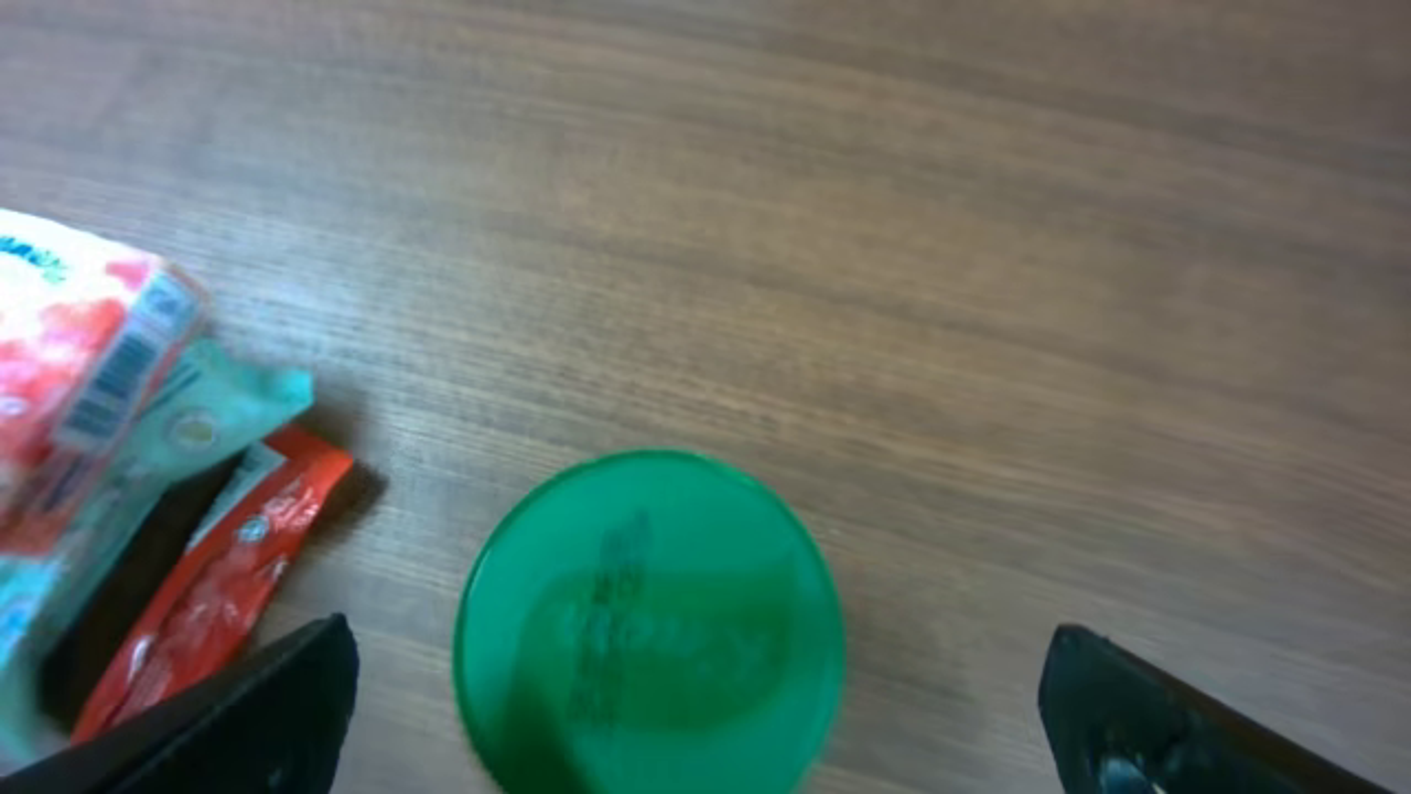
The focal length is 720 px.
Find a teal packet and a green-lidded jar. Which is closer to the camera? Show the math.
Teal packet: pixel (223, 404), depth ≈ 19.3 cm
Green-lidded jar: pixel (649, 664), depth ≈ 11.9 cm
Comparison: 11.9 < 19.3
Closer to the camera: green-lidded jar
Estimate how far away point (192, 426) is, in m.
0.187
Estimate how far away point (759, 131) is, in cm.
26.2
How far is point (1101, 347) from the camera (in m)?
0.230
